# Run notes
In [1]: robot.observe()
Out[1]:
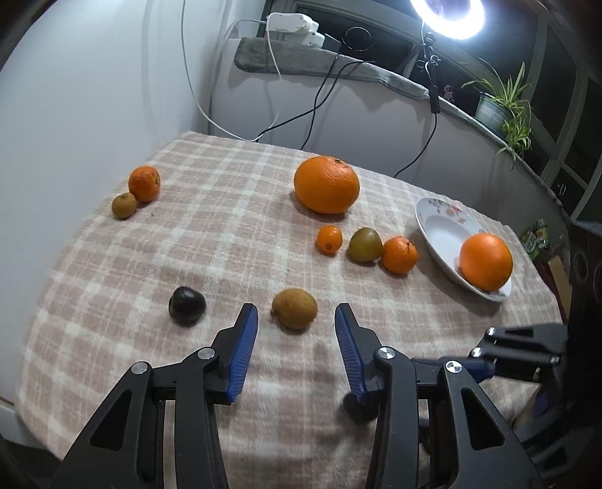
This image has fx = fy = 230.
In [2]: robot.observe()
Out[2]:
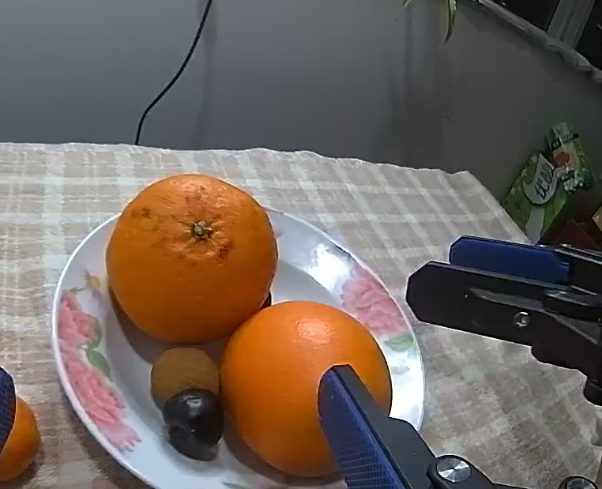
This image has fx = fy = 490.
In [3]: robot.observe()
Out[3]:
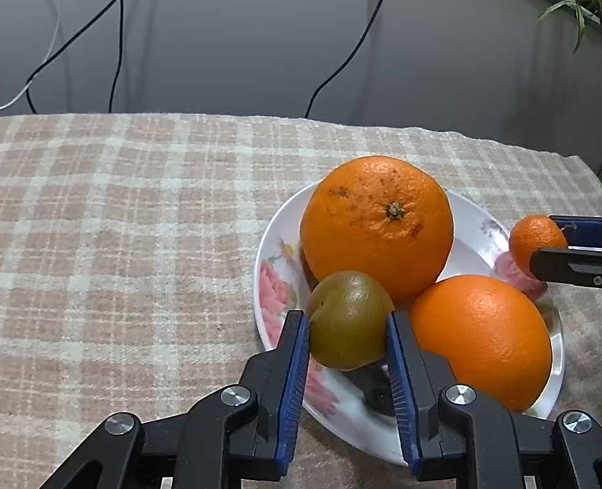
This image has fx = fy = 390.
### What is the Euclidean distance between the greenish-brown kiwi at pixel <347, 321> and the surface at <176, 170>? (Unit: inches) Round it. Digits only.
7

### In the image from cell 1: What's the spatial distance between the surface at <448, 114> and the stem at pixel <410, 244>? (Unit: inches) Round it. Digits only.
18

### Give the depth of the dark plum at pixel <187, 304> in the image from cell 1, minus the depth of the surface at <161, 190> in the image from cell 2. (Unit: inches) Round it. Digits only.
-3

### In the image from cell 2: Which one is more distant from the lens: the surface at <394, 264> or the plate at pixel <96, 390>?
surface at <394, 264>

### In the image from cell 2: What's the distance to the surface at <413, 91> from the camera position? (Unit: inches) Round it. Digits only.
25

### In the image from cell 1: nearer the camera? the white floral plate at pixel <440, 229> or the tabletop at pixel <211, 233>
tabletop

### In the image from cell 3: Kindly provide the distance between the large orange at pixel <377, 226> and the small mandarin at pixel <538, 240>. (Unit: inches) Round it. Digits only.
4

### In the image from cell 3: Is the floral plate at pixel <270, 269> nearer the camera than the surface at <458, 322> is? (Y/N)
N

